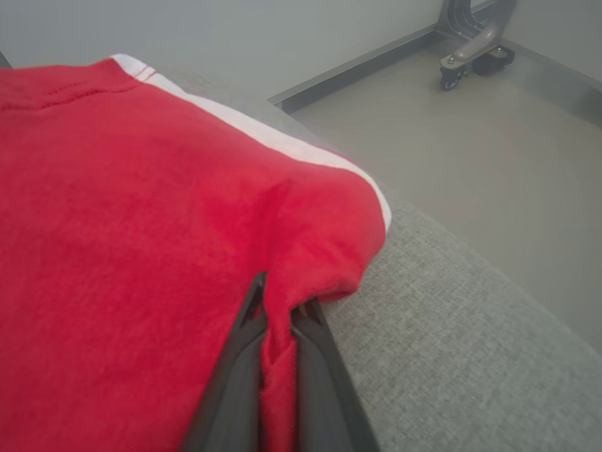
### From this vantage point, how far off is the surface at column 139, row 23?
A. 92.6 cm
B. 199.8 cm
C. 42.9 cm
C.

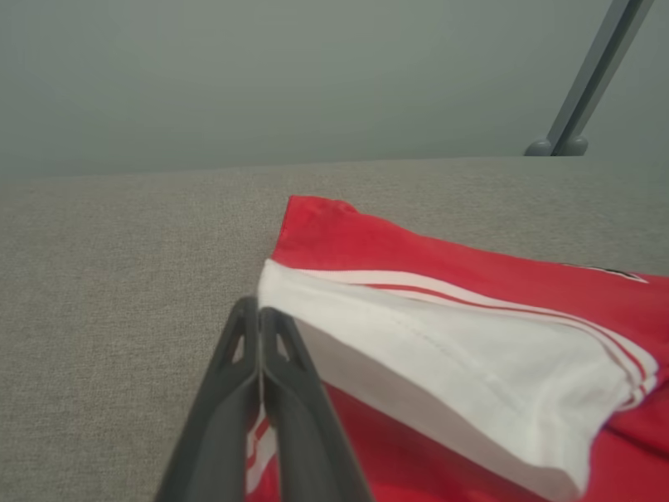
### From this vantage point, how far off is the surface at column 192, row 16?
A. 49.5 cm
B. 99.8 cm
A.

